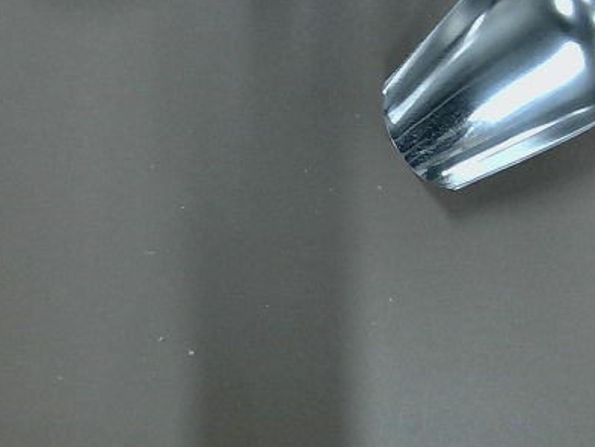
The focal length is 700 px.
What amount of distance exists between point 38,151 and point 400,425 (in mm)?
274

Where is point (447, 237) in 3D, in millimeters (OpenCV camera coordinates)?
(85, 8, 391)

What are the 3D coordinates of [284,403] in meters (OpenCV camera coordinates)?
(-0.007, 0.104, 0.412)

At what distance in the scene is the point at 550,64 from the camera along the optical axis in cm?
34.9

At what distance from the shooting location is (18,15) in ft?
1.485

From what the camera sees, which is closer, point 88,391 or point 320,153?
point 320,153

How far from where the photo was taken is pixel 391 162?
1.309 ft

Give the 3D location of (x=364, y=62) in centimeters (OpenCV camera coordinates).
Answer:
(3.9, -9.4, 40.3)

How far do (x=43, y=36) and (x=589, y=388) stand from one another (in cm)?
38.7

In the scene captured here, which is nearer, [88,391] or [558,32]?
[558,32]

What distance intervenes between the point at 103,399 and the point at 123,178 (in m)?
0.132

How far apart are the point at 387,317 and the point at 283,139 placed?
0.395 feet

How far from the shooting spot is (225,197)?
1.382 ft

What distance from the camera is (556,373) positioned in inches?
14.87

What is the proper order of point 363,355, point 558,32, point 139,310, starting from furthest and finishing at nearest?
point 139,310 > point 363,355 > point 558,32

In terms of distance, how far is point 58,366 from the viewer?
0.443 m

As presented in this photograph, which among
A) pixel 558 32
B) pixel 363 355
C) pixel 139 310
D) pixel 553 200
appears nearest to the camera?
pixel 558 32

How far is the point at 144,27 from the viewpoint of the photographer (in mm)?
434

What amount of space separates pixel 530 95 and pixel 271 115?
5.95 inches

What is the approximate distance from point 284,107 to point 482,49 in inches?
4.79

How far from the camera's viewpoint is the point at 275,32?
1.363 ft

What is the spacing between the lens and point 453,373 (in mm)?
390

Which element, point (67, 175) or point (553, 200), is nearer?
point (553, 200)
